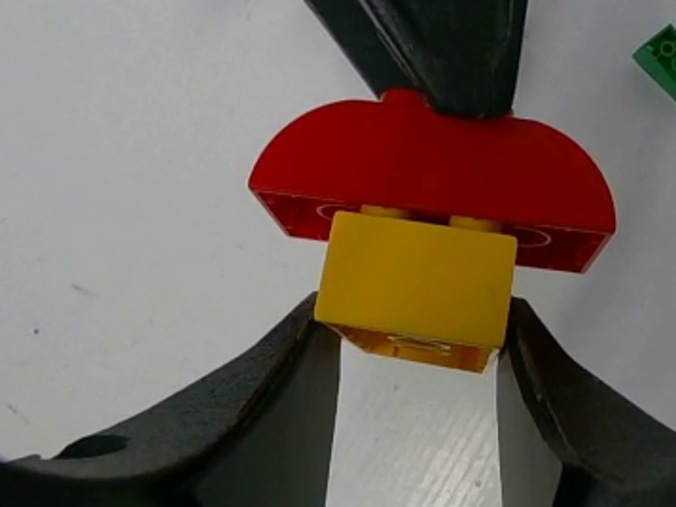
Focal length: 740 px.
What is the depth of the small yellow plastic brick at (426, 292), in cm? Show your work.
Real size ≈ 3.0 cm
Edge pixels: (324, 276), (508, 305)
Size in pixels = √((508 − 324)² + (305 − 276)²) = 186 px
Depth = focal length × real size / size in pixels = 740 × 3.0 / 186 = 11.9 cm
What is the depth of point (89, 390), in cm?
34.5
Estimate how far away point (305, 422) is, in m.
0.111
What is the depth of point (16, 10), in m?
0.431
